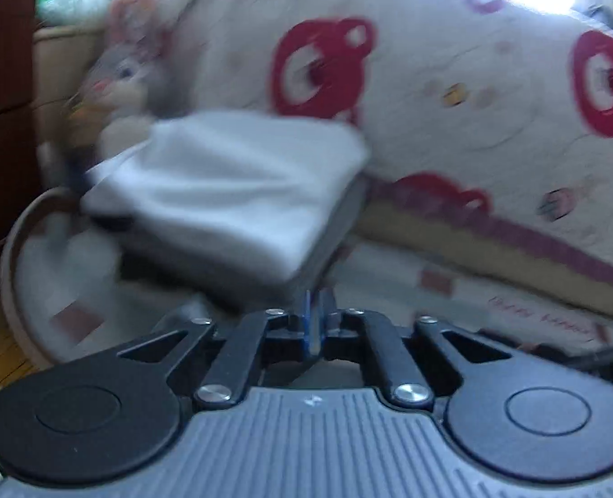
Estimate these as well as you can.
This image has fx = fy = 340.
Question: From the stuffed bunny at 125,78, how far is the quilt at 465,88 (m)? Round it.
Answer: approximately 0.66m

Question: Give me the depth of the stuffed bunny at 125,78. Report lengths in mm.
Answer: approximately 552mm

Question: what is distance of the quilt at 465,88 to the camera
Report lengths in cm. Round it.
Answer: approximately 50cm

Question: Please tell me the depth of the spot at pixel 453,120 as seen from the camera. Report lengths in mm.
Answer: approximately 531mm

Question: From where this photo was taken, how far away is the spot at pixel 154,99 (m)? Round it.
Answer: approximately 0.59m

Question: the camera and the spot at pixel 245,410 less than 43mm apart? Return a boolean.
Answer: false

